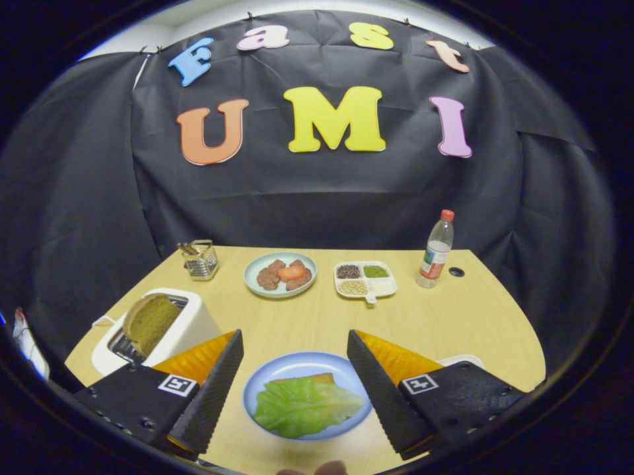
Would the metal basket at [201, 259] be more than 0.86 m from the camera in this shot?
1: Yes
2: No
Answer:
2
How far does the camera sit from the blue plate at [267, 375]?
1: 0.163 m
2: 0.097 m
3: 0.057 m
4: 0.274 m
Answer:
4
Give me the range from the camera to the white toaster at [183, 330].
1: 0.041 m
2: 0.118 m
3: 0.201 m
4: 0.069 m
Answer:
3
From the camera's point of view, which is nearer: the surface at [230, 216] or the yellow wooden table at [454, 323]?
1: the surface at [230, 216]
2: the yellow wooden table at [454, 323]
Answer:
2
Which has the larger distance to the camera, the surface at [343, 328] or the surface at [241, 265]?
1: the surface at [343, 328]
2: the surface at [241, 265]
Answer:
2
